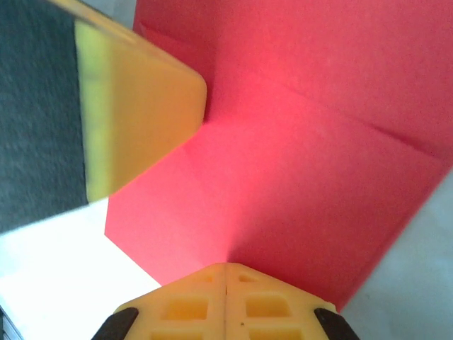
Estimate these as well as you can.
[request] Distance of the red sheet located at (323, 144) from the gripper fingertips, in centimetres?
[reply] 5.4
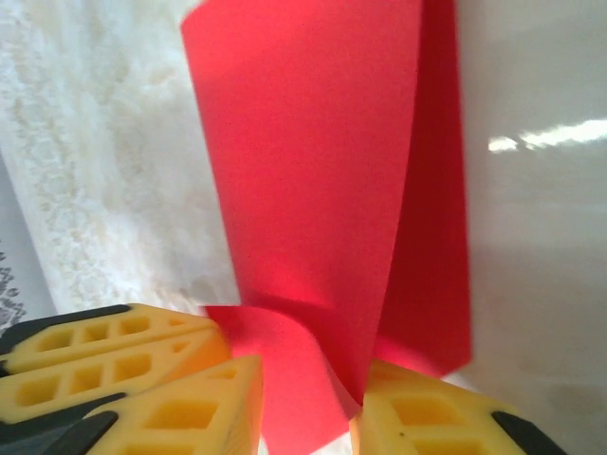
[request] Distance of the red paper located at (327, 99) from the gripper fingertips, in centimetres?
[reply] 6.8
